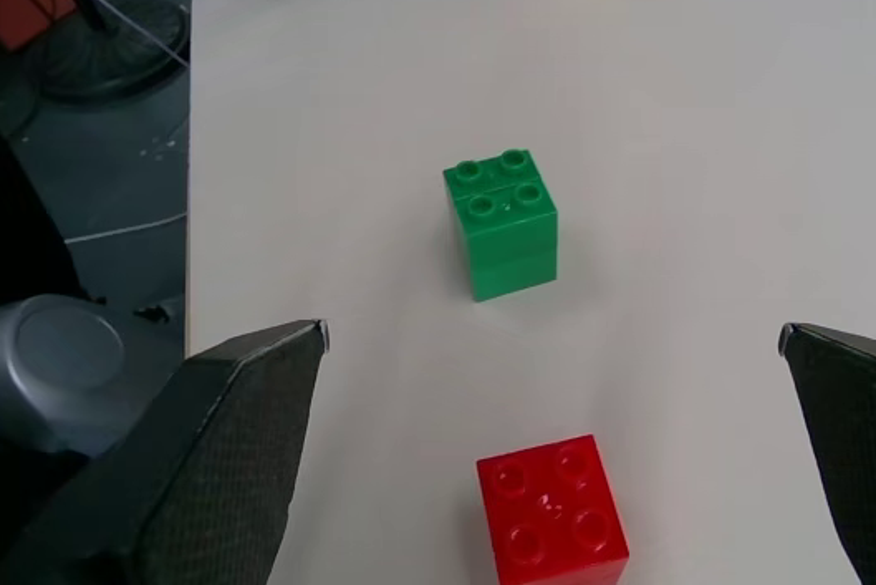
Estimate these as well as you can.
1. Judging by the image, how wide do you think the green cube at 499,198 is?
roughly 3.1 centimetres
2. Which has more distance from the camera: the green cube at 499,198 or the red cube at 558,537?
That's the green cube.
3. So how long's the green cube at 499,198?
Somewhere around 4.5 centimetres.
